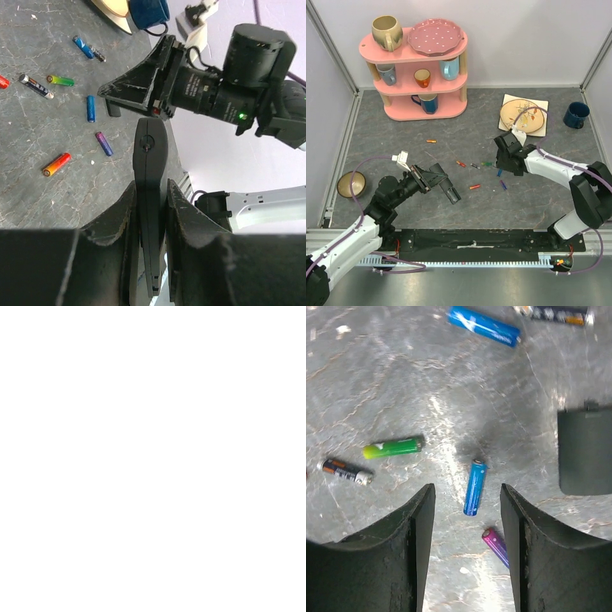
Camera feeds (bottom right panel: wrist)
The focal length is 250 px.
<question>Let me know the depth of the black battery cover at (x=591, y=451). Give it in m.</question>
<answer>Somewhere near 0.151 m.</answer>
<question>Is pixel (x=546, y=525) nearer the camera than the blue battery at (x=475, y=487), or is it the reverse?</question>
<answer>Pixel (x=546, y=525).</answer>
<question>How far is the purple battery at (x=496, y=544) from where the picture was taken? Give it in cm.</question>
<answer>18.6 cm or so.</answer>
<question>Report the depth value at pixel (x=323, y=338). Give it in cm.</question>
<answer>Its depth is about 17.0 cm.</answer>
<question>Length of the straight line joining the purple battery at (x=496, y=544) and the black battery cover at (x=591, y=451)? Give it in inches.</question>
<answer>About 3.7 in.</answer>
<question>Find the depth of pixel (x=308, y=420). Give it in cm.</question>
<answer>Around 19.5 cm.</answer>
